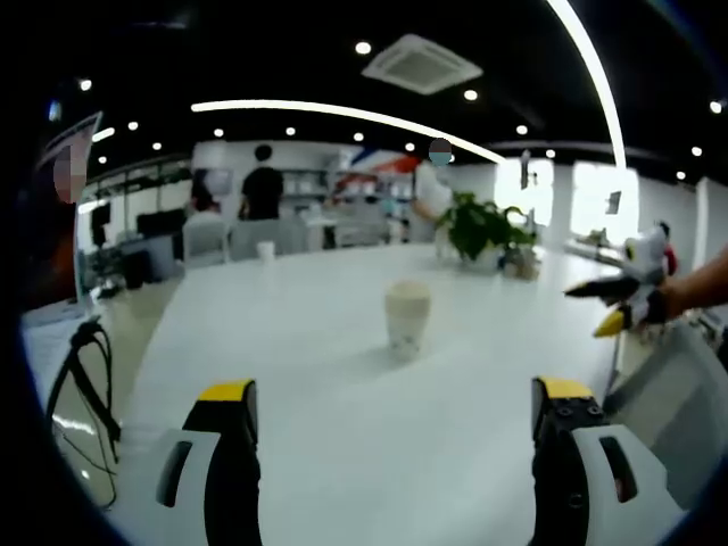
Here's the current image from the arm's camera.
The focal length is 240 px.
Give me the depth of point [487, 349].
a: 1.58m b: 0.80m c: 0.20m d: 0.40m
d: 0.40m
If you stretched a string from the table at pixel [341, 456] straight to point [446, 90], how long would it be?
a: 4.06m b: 2.22m
a: 4.06m
Quick one: point [220, 145] or the table at pixel [341, 456], which is farther out from the camera?
a: point [220, 145] b: the table at pixel [341, 456]
a: point [220, 145]
what depth is point [236, 226] at
a: 1.14m b: 0.38m c: 0.66m
a: 1.14m
Check whether the distance from the camera to point [199, 196] exceeds 0.8m.
a: No b: Yes
b: Yes
1.1m — is point [446, 90] closer than that to the camera?
a: Yes b: No
b: No
Estimate, in the real 3D scene, the distance from point [575, 164] to point [199, 196].
a: 12.23m b: 6.66m c: 3.63m d: 22.46m
b: 6.66m
Based on this photo, what's the distance between point [236, 226] and point [220, 145]?
a: 14.32m b: 4.27m c: 26.23m d: 7.82m
b: 4.27m
